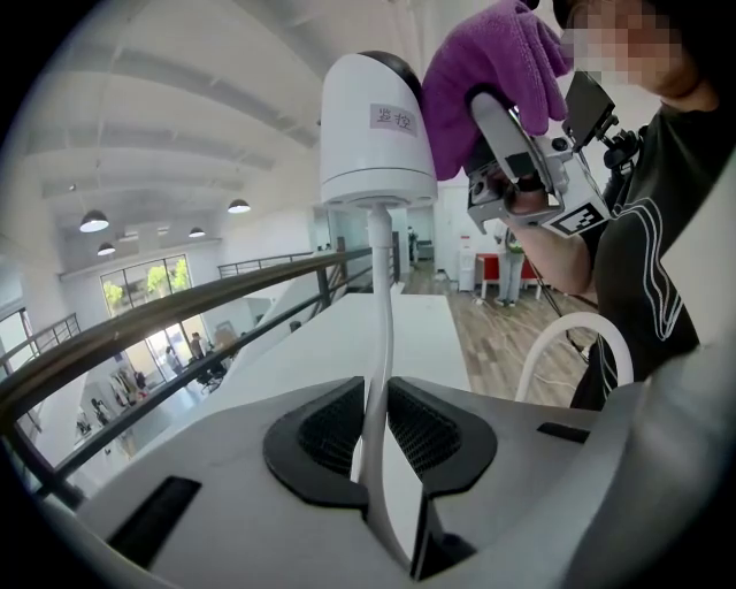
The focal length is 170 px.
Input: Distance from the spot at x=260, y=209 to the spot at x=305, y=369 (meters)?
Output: 6.457 m.
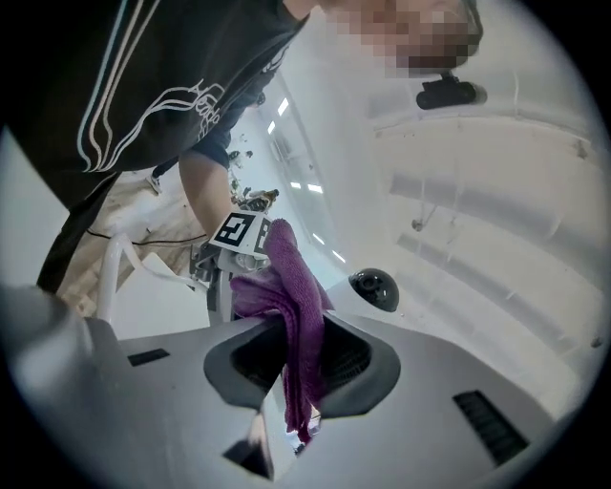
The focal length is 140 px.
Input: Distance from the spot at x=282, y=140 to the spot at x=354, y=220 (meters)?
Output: 5.698 m.
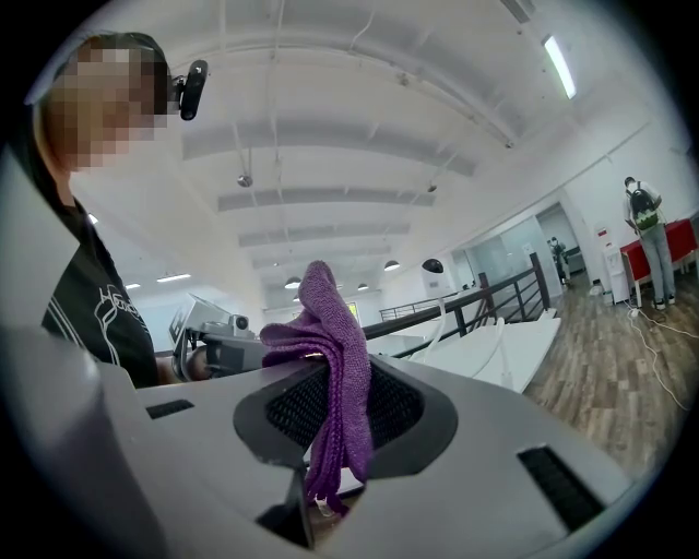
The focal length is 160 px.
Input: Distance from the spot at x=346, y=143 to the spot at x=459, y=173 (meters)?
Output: 2.927 m.
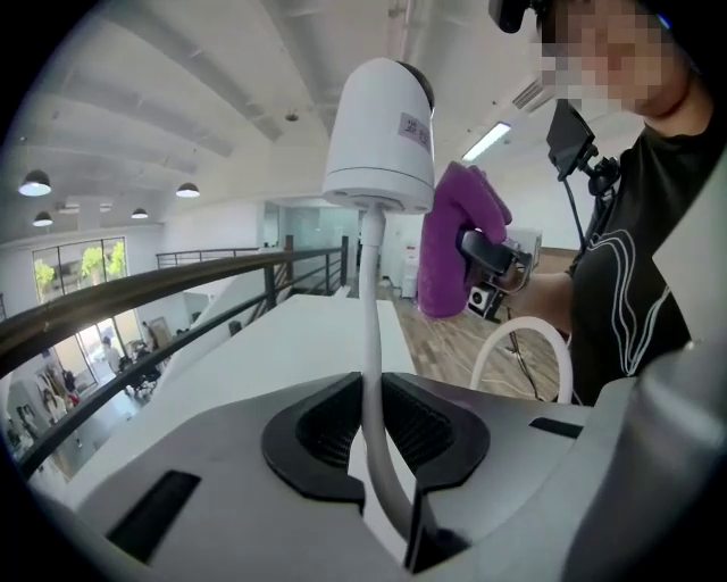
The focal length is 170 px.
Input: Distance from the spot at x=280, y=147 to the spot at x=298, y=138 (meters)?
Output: 0.593 m.
